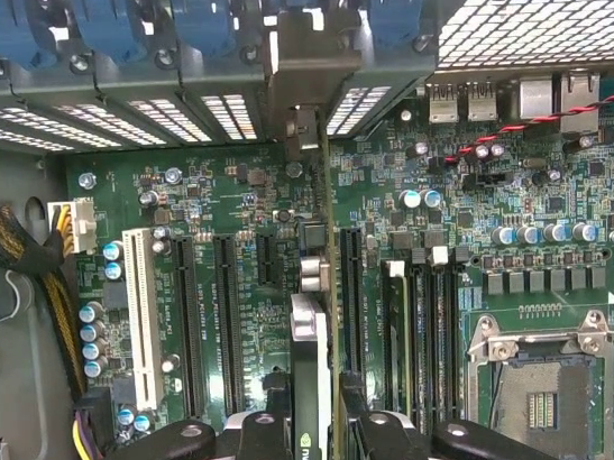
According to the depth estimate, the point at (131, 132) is 17 cm from the camera.
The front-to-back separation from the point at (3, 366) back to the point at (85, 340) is 4 cm.
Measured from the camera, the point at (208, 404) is 22 cm away.
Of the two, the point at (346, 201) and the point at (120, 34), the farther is the point at (346, 201).
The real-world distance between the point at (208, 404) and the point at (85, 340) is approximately 7 cm.
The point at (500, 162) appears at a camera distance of 22 cm.
